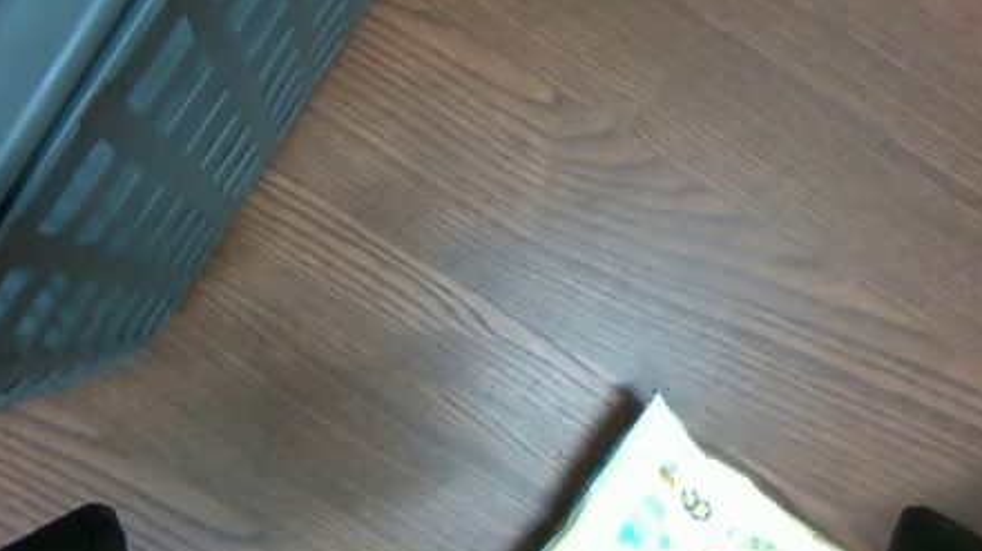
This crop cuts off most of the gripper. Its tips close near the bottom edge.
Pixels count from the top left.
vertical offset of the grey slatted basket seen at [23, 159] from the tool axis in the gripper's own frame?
0.035 m up

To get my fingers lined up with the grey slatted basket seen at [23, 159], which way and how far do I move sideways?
0.087 m to the left

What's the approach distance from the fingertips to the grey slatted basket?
approximately 0.061 m

